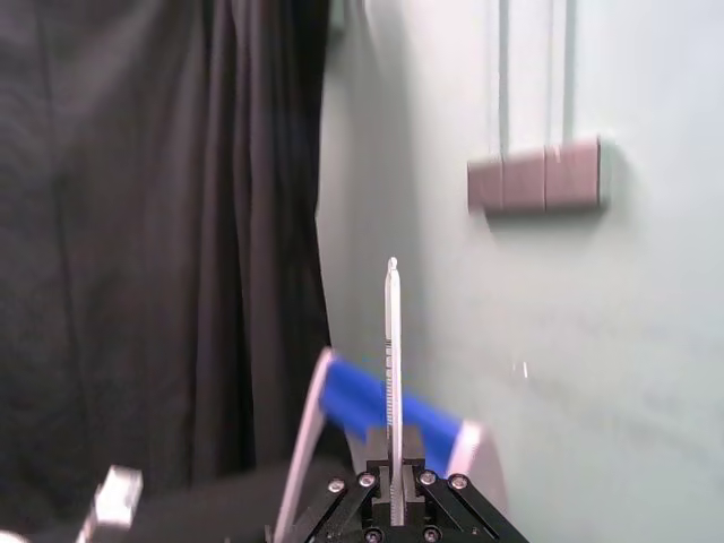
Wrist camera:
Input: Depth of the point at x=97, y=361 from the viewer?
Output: 114.6 cm
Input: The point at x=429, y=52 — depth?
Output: 95.7 cm
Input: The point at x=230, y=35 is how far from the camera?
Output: 105.5 cm
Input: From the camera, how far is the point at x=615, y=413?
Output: 64.7 cm
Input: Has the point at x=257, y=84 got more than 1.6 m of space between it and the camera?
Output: Nope
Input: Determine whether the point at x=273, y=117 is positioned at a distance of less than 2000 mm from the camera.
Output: Yep
